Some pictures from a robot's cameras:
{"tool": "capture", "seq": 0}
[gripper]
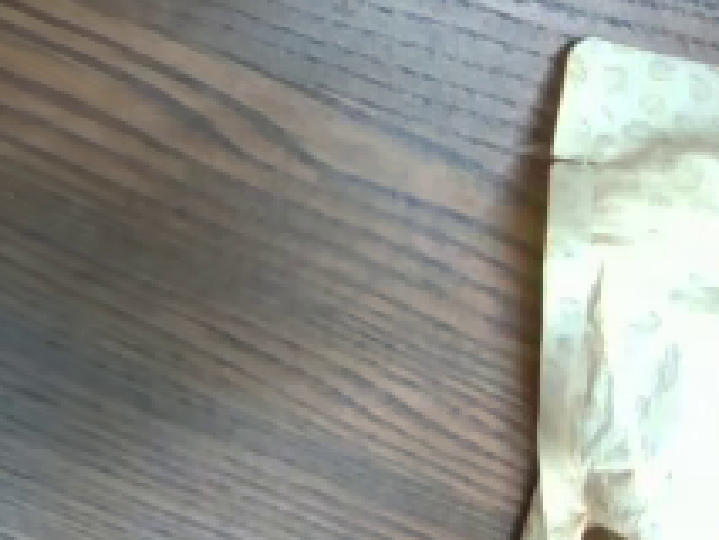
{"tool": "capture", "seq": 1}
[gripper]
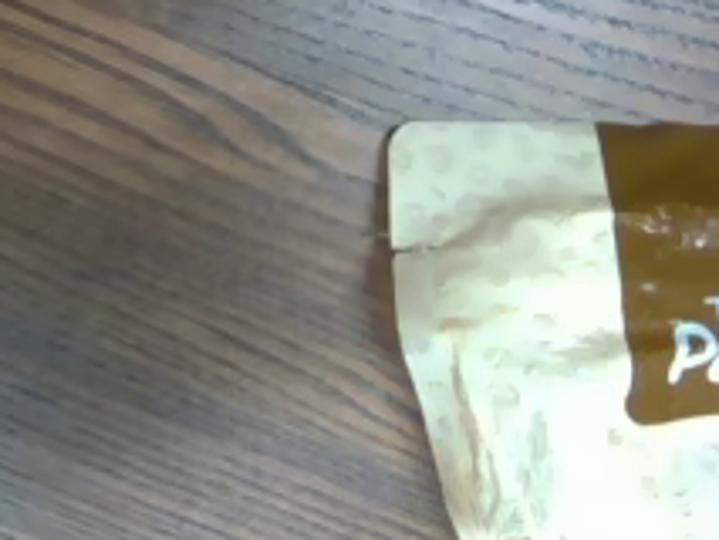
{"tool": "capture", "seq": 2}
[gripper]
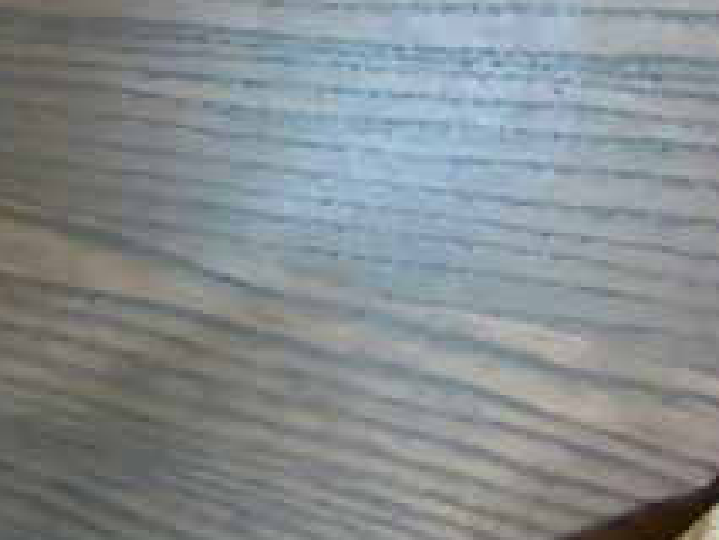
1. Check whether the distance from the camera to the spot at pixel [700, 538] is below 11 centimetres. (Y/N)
N
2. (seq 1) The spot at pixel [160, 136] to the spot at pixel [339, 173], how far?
~4.0 centimetres
